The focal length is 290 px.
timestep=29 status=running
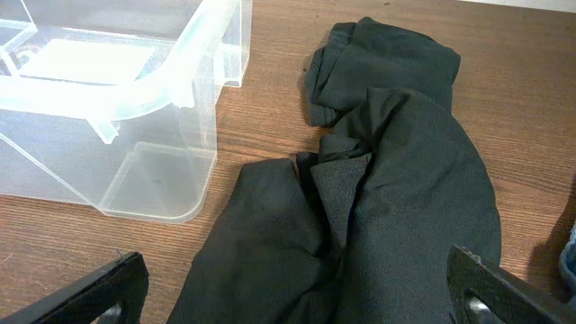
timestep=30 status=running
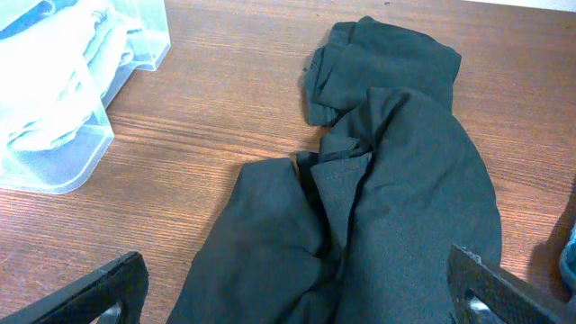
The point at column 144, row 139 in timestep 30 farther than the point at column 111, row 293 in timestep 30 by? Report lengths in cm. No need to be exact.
21
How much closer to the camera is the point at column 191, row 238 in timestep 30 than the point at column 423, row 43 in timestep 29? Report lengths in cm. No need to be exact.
13
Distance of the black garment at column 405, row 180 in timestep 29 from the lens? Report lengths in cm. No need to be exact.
20
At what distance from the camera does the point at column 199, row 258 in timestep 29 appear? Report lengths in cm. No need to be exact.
20
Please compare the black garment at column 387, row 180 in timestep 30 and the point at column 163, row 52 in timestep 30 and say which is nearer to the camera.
black garment at column 387, row 180 in timestep 30
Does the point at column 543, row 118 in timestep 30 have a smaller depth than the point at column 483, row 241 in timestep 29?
Nope
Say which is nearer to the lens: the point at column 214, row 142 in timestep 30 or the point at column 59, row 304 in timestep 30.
point at column 59, row 304 in timestep 30
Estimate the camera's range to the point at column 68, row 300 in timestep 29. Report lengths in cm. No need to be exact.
6
